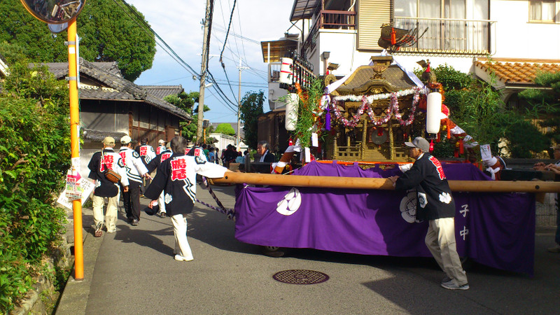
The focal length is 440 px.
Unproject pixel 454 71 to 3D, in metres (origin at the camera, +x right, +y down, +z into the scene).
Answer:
(5.94, -2.94, 14.86)

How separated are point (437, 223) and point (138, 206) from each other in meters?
6.97

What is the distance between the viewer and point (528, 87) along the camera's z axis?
13.1 m

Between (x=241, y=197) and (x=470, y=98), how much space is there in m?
6.77

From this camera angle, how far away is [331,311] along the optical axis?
15.4ft

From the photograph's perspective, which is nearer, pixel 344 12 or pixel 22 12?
pixel 344 12

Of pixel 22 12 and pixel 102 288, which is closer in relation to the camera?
pixel 102 288

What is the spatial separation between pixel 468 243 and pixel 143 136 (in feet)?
49.9

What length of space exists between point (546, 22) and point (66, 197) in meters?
17.2

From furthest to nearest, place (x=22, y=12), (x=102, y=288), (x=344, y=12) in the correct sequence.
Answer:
(x=22, y=12) > (x=344, y=12) > (x=102, y=288)

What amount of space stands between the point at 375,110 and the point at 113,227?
19.6 ft

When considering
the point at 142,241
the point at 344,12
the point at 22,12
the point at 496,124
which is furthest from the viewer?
the point at 22,12

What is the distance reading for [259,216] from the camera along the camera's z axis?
6746mm

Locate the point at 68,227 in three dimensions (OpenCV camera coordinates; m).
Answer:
(-4.28, 1.41, 8.83)

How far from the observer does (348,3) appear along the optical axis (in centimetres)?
1764

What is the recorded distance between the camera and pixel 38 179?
15.6ft

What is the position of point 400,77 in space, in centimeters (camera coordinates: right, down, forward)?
(259, -172, 937)

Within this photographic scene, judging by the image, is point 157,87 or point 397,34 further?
point 157,87

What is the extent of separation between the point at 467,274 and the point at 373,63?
5.29 metres

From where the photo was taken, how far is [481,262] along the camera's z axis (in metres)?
6.13

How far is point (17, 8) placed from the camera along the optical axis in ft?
96.6

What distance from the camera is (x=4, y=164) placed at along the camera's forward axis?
12.8 ft

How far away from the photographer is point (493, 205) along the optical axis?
617cm
